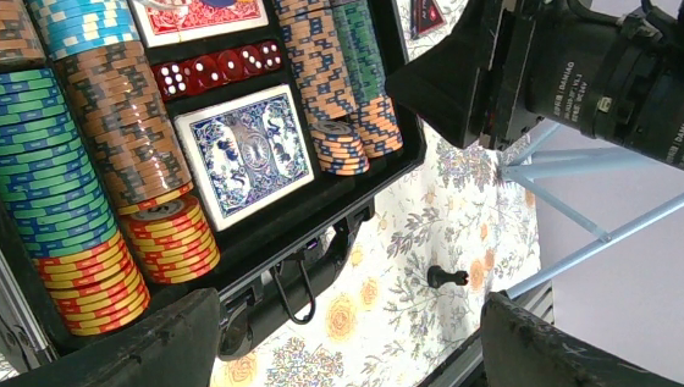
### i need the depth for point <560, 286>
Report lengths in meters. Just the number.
0.83

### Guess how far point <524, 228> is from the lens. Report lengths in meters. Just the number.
0.75

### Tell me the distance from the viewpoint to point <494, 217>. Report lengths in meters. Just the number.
0.67

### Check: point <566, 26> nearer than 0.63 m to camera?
yes

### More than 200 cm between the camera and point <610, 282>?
no

